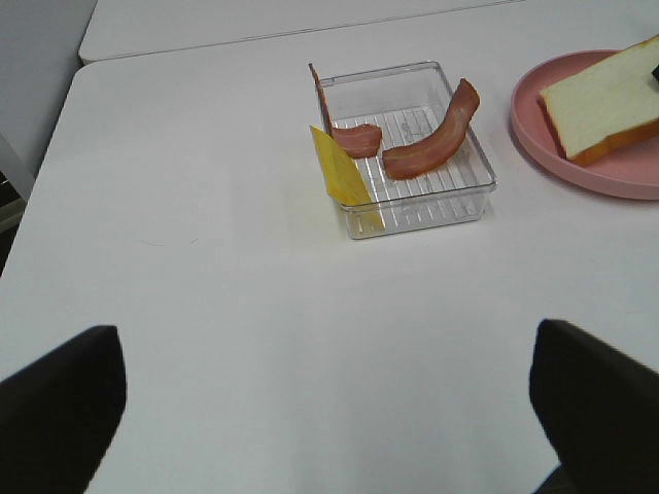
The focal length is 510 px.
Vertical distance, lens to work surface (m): 0.358
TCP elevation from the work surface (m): 0.246
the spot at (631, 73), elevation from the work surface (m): 0.059
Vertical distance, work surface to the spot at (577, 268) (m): 0.000
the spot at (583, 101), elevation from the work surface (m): 0.031
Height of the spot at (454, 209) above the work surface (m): 0.017
